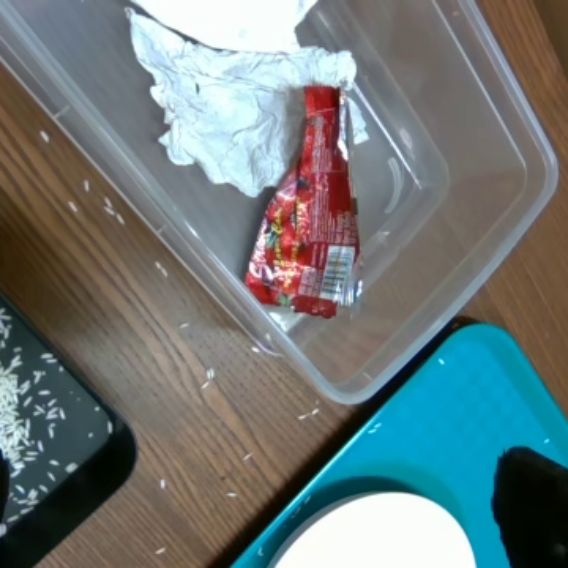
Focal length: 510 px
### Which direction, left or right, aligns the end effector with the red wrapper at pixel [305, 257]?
From what I can see, right.

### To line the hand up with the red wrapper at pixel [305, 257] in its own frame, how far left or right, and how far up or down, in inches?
It's 1.3 inches right and 2.0 inches down in the gripper's frame.

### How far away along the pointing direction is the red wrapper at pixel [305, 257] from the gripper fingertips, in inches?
About 8.6 inches along the axis.

